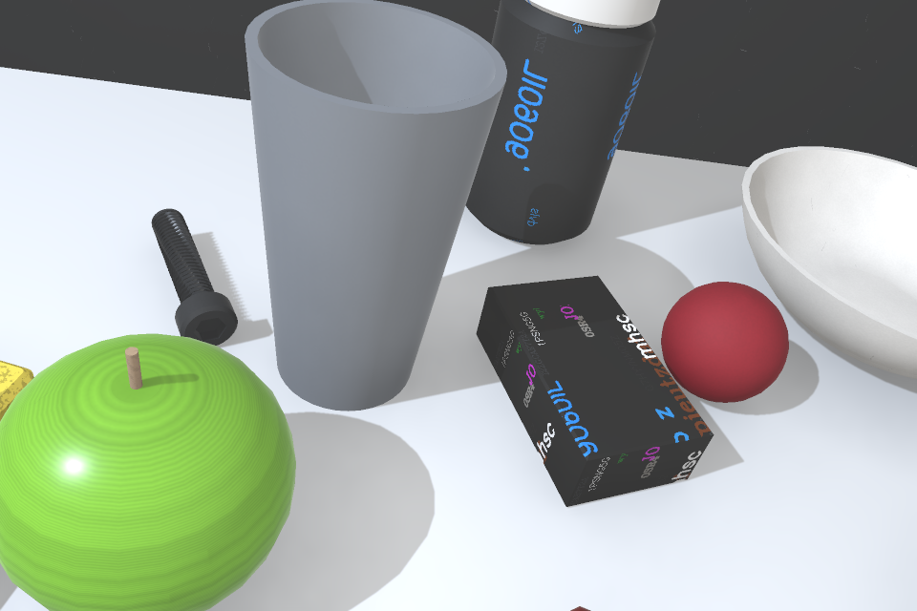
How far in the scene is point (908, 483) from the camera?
27.0 cm

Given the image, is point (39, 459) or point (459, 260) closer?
point (39, 459)

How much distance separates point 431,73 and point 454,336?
0.10 meters

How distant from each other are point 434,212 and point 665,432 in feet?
0.32

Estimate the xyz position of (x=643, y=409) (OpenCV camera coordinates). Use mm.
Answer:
(57, 32, 241)

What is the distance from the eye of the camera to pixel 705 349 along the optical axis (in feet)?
0.85

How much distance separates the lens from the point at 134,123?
0.36 meters

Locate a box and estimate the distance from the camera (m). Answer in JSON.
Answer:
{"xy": [589, 389], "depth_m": 0.243}

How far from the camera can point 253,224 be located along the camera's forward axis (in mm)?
316

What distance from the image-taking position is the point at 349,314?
0.717ft

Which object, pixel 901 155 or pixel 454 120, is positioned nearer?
pixel 454 120

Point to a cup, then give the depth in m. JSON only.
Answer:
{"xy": [362, 181], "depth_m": 0.186}

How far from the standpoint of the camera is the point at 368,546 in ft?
0.71

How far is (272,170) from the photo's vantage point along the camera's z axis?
0.642 feet

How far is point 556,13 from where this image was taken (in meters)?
0.27

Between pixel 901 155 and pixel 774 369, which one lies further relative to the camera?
pixel 901 155

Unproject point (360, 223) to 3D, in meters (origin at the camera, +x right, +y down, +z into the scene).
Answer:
(-0.024, -0.020, 0.195)

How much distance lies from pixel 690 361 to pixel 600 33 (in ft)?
0.39

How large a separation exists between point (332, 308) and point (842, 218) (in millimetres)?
270
